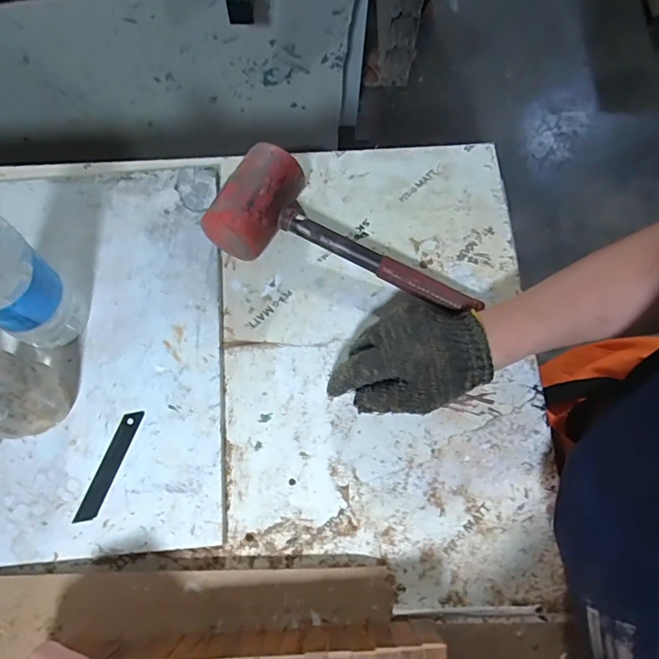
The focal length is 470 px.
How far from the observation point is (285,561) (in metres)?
0.396

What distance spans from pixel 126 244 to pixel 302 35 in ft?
2.463

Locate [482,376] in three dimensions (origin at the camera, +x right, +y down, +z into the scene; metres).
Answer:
(0.129, 0.039, 0.393)

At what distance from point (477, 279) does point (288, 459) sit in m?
0.256

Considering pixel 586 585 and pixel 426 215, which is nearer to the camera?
pixel 586 585

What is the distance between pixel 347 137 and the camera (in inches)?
58.61

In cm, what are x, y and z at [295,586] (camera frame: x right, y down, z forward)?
(-2.7, 20.6, 37.4)

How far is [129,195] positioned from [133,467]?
0.275 meters

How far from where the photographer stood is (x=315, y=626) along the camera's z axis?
366 millimetres

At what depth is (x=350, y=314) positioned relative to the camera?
0.463m

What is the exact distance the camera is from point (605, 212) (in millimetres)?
1517

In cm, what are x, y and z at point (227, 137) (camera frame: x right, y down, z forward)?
(-26.4, -49.8, 121.4)

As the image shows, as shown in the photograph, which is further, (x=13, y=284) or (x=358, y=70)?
(x=358, y=70)

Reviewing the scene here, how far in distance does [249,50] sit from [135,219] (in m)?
0.703

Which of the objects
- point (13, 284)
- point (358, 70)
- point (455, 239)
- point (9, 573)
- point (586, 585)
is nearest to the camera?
point (586, 585)

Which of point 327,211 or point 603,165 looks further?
point 603,165

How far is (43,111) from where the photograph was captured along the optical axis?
995 mm

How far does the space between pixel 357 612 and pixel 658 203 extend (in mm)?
1721

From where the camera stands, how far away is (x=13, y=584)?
37.9 cm

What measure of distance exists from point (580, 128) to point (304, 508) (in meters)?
1.688

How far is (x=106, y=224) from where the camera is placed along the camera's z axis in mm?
478

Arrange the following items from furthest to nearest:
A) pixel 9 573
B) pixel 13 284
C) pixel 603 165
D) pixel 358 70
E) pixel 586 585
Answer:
pixel 603 165
pixel 358 70
pixel 9 573
pixel 13 284
pixel 586 585

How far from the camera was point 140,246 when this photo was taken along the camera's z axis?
1.547 ft
